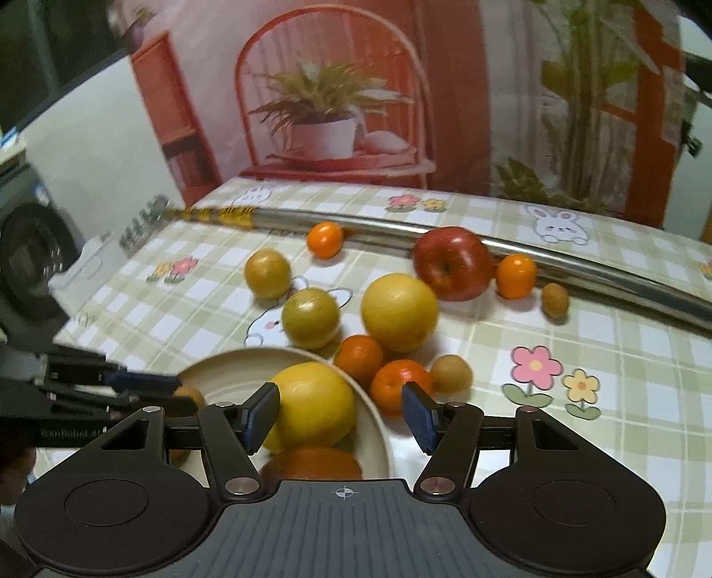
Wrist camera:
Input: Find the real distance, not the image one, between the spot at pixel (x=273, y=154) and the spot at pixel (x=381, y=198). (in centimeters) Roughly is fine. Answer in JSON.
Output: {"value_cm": 40}
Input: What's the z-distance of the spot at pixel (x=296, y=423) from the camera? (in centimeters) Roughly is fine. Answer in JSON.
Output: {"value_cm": 17}
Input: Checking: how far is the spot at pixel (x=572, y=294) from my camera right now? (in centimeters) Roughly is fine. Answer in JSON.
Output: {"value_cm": 25}
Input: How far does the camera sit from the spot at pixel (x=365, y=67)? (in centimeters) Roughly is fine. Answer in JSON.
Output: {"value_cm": 49}
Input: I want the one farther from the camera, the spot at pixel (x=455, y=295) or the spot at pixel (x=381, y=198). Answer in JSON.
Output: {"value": "spot at pixel (x=381, y=198)"}
